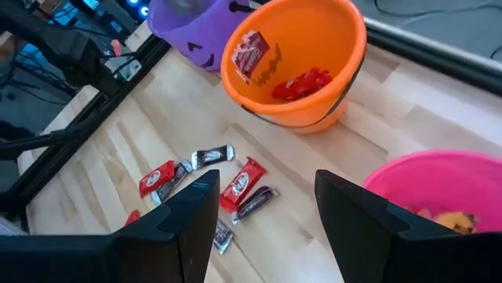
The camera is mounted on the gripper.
Self-check: in my camera frame, up or down to aim at the orange bucket located at (x=314, y=47)? -> up
How far left/right, up/down and in/out from the fingertips is the pink bucket located at (x=439, y=189)? -> right: 172 mm; down: 74 mm; forward: 117 mm
How far forward of the tool tip is the orange bucket located at (x=314, y=47), along the tool axis? -> 288 mm
